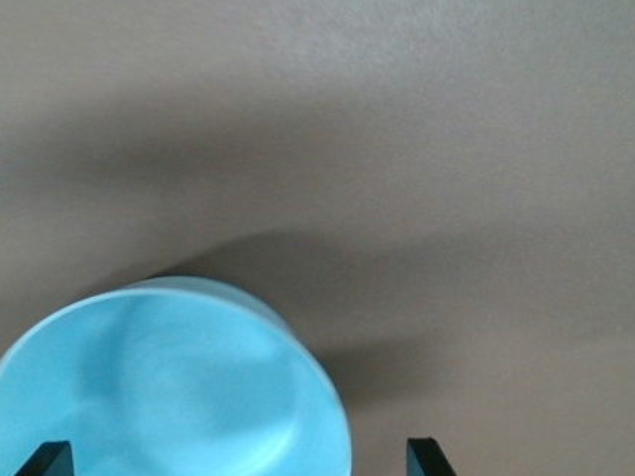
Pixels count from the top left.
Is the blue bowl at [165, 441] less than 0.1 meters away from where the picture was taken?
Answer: No.
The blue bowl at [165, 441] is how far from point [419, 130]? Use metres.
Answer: 0.155 meters.
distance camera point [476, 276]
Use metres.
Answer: 0.216 meters.
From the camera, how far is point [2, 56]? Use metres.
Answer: 0.189 meters.
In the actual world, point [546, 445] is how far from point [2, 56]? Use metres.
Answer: 0.254 meters.
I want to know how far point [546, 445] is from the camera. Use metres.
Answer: 0.236 meters.
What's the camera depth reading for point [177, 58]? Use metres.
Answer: 0.192 meters.
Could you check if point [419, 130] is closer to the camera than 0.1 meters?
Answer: No.
